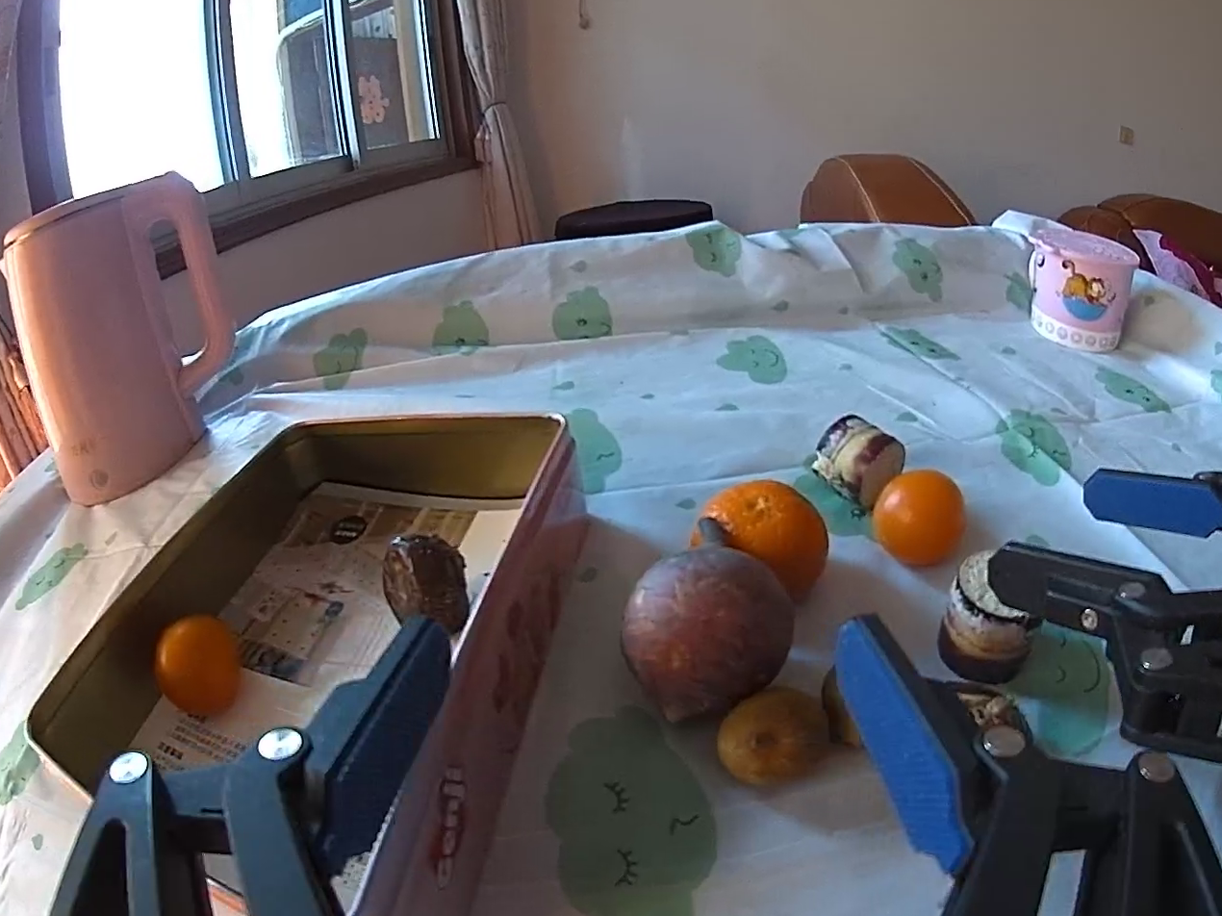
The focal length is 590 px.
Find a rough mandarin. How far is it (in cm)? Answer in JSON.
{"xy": [769, 532], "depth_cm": 18.3}
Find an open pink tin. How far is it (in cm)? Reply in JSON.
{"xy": [504, 637], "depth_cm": 15.2}
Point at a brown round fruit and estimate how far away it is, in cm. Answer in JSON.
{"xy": [707, 637], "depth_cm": 13.7}
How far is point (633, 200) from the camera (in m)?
2.418
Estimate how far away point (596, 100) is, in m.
2.187
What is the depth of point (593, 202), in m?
2.449
